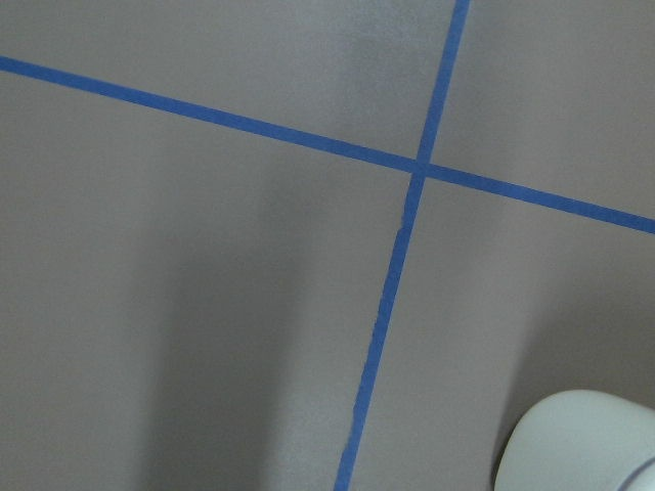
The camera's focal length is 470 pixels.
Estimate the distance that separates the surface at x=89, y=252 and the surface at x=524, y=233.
0.308 meters
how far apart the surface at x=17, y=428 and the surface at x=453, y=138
0.369 meters
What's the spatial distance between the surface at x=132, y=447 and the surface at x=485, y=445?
0.247 meters
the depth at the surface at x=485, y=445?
0.332 meters
